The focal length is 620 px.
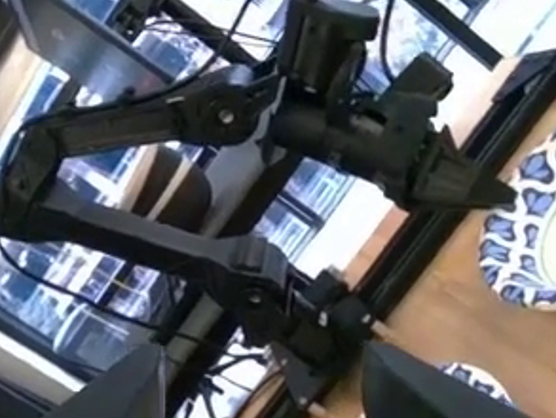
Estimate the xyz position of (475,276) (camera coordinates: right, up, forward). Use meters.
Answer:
(0.172, -0.061, 0.561)

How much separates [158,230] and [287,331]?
17.0 centimetres

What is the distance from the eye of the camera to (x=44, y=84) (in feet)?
10.79

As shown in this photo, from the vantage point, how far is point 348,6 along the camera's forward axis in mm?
536

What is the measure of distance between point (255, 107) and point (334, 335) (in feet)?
0.83

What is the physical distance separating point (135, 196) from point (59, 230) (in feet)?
1.20

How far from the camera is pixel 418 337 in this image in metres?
0.57

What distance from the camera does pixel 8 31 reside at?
126.69 inches

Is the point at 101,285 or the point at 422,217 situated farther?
the point at 101,285

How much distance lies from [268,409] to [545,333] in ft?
1.11

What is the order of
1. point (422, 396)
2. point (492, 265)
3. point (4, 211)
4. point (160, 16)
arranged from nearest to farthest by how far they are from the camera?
point (422, 396) → point (492, 265) → point (4, 211) → point (160, 16)

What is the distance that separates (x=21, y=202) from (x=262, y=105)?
0.836 feet

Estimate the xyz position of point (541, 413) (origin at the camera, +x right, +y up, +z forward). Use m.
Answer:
(0.167, -0.131, 0.400)

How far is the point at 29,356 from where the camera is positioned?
3289 millimetres

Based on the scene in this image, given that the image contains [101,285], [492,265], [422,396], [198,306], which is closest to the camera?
[422,396]

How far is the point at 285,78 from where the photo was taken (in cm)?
54.1

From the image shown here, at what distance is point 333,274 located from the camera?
2.579 feet

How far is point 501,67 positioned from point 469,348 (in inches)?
16.10

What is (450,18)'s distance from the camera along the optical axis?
8.318 feet

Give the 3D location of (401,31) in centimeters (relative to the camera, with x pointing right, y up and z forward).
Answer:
(62.3, 90.8, 335.1)

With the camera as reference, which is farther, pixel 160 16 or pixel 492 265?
pixel 160 16

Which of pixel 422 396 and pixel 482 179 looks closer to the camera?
pixel 422 396

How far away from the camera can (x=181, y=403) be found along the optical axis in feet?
3.27
